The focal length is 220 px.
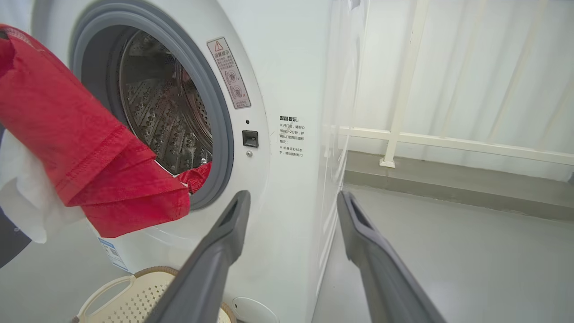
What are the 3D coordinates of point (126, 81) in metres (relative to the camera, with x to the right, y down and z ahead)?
(-0.332, -0.162, 0.444)

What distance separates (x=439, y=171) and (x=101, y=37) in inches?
45.27

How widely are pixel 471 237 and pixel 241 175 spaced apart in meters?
0.811

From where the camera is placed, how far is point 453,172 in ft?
3.047

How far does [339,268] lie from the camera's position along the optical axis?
61.2 cm

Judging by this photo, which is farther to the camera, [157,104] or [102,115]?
[157,104]

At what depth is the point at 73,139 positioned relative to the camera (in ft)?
0.613

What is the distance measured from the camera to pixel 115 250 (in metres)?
0.550

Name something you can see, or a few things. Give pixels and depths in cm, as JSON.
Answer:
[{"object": "white railing", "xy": [403, 134], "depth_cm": 90.6}, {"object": "hanging garment", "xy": [80, 153], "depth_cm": 19.0}]

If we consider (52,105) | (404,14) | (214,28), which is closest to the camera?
(52,105)

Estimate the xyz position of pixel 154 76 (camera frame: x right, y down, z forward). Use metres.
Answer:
(-0.344, -0.219, 0.561)

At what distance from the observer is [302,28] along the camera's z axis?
0.196 m

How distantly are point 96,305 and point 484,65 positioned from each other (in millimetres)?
1321

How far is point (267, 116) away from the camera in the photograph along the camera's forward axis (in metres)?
0.246

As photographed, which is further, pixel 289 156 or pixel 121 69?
pixel 121 69

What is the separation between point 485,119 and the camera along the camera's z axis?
2.766 feet

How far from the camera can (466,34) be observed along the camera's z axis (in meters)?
0.760

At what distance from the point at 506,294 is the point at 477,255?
5.09 inches
